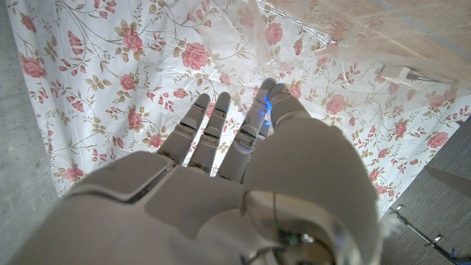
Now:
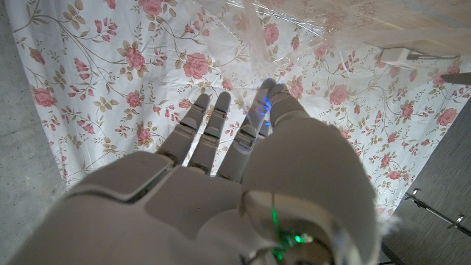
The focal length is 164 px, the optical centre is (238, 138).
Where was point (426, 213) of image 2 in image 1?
[406, 229]
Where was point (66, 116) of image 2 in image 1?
[55, 90]
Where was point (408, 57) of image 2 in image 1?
[408, 76]
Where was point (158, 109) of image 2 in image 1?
[152, 95]
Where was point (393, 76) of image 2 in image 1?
[391, 93]
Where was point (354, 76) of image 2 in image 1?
[353, 88]
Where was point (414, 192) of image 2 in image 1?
[398, 208]
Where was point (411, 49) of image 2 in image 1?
[412, 69]
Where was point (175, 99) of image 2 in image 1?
[170, 87]
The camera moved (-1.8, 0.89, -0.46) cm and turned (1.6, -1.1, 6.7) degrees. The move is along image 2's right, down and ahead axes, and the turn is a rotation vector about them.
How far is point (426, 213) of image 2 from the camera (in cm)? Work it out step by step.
Match in image 1: (406, 229)
Lens distortion: small, but non-square pixels can throw off triangulation
Estimated depth ≈ 147.8 cm
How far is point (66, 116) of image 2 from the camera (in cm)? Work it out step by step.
Match in image 1: (55, 90)
Lens distortion: small
Corrected for the turn = (55, 90) rotated by (-1.6, 1.1, -6.7) degrees = (59, 117)
Disparity in x = 59 − 66 = -7 px, too small to triangulate
Estimated depth ≈ 56.6 cm
